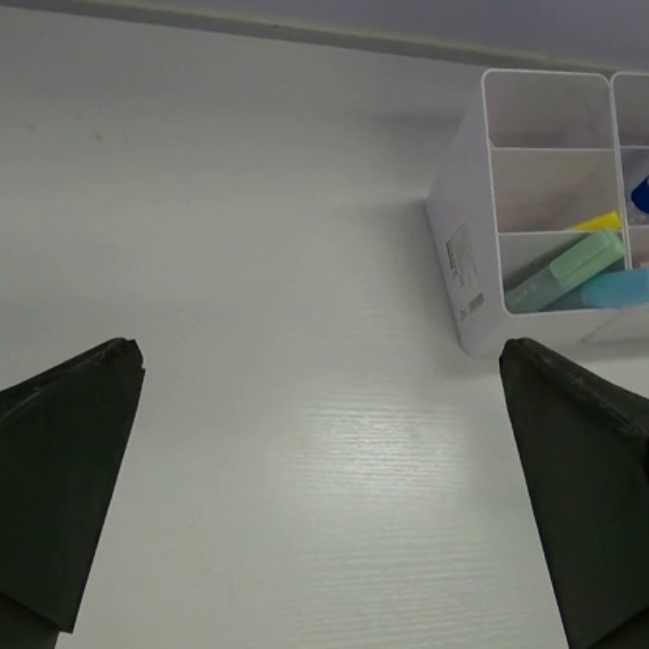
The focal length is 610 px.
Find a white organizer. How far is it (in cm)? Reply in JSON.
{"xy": [542, 173], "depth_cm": 41.3}
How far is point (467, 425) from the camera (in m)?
0.41
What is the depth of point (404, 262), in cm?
46.6
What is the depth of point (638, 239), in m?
0.42
